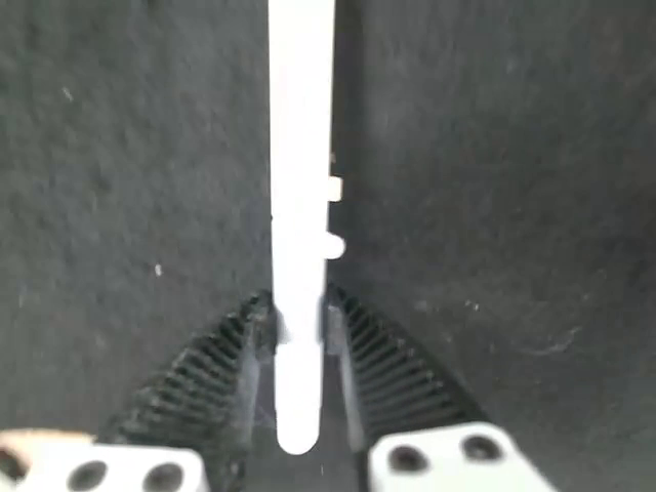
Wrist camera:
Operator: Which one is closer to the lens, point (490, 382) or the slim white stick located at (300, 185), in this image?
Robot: slim white stick located at (300, 185)
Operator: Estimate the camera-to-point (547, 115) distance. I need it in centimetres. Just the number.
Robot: 10.8
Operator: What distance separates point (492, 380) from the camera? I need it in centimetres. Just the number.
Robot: 14.4
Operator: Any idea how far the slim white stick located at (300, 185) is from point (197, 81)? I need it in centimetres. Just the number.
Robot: 3.5
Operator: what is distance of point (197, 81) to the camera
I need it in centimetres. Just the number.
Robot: 10.9
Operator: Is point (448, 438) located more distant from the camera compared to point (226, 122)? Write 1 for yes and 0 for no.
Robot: 0
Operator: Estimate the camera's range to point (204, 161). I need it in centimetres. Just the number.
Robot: 11.8
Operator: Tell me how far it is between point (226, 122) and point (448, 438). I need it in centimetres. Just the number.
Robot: 8.4
